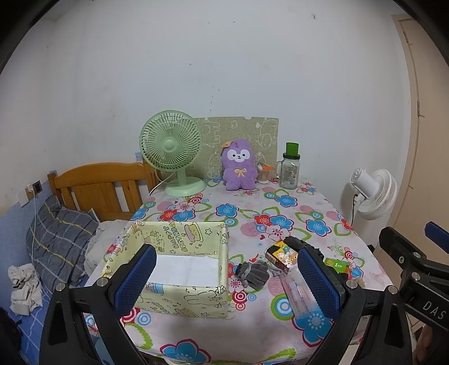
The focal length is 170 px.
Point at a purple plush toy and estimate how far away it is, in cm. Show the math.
Pixel: (237, 157)
Opposite edges: (224, 167), (254, 163)
Size in the image = √((254 - 224)² + (167 - 163)²) = 30 px
Physical size ≈ 12.4 cm
Distance = focal length × physical size / size in the image = 170 × 12.4 / 30 = 70.3 cm
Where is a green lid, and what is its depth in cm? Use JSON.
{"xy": [292, 147], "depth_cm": 61.9}
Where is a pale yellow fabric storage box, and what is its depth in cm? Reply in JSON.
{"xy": [186, 238], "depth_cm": 33.8}
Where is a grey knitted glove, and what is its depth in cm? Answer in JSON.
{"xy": [254, 275], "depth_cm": 28.7}
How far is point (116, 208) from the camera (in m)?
0.860
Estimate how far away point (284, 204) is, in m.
0.575
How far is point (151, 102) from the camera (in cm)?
65.0
